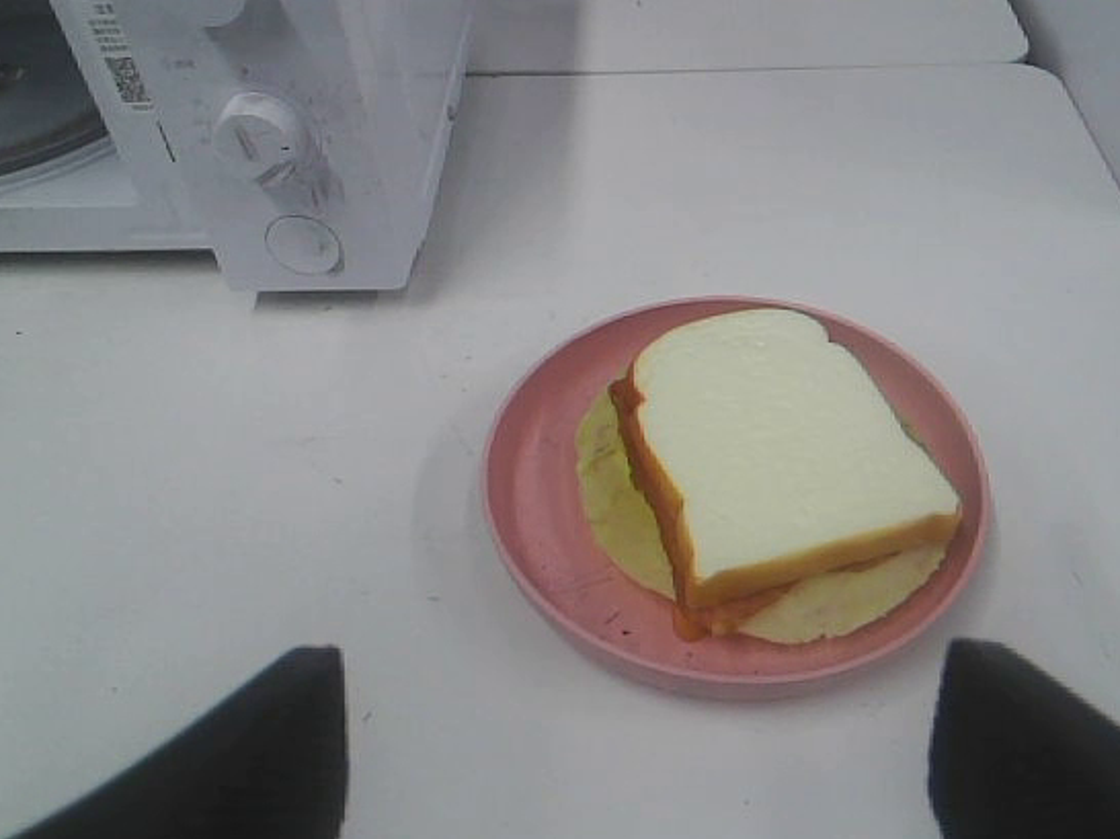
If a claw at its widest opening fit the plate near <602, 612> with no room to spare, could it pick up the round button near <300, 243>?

Yes

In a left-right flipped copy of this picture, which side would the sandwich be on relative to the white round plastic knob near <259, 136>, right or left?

Left

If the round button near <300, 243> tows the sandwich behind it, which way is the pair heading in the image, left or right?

Left

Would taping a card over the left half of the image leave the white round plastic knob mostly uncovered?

No

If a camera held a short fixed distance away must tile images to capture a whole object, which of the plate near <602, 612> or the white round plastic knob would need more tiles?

The plate

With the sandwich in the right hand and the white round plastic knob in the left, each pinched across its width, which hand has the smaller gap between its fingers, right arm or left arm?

Left arm

